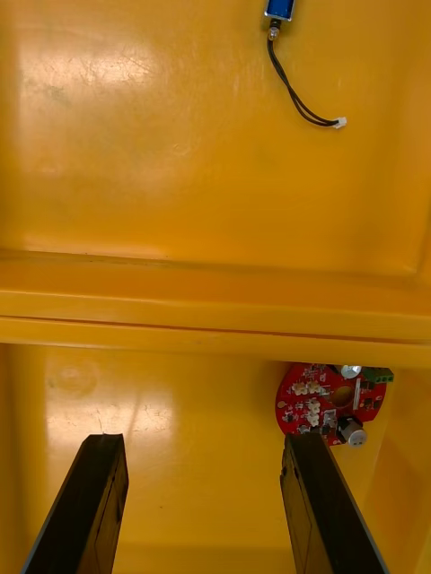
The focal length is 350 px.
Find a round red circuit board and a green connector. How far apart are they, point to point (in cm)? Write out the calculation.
Round red circuit board: pixel (305, 397), depth ≈ 26.2 cm
Green connector: pixel (370, 375), depth ≈ 26.2 cm
Offset in the image plane ≈ 5.1 cm
Depth offset = 26.2 - 26.2 = 0.0 cm
Distance = √(offset in the image plane² + depth offset²) = √(5.1² + 0.0²) = 5.1 cm
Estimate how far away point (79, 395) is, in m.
0.274
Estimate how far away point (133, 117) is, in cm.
21.9
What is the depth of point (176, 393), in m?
0.274
